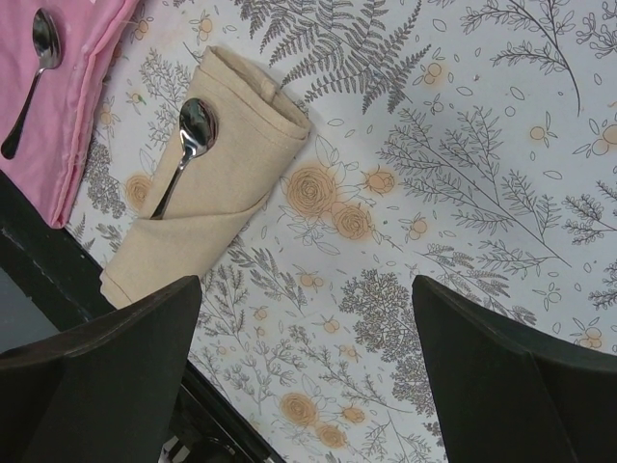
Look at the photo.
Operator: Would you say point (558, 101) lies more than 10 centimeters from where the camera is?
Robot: yep
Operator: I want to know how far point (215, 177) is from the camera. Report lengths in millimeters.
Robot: 301 millimeters
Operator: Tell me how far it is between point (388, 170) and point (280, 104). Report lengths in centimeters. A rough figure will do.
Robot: 9 centimeters
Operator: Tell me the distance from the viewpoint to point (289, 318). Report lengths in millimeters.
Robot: 348 millimeters
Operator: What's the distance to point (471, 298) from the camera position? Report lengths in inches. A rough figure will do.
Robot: 11 inches
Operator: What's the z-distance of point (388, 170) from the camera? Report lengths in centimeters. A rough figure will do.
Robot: 28 centimeters
